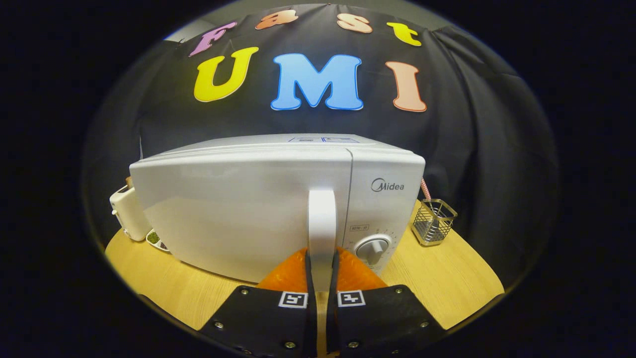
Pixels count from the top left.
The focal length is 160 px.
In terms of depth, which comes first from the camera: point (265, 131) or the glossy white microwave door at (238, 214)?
The glossy white microwave door at (238, 214)
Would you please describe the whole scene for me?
A white Midea microwave stands on a table in front of a dark cloth backdrop, with colourful letters reading "Fast UMI" above it. A gripper with orange fingers reaches towards the microwave's handle from below. A wire mesh holder is on the right, and a pale object sits at the far left.
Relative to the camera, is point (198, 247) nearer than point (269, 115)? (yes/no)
Yes
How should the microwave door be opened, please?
Please grip the upright handle firmly and pull it gently outwards, letting the door swing on its hinge.
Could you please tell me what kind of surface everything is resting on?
Everything is resting on a light, wood-coloured tabletop.
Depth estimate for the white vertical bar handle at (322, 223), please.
About 10.7cm
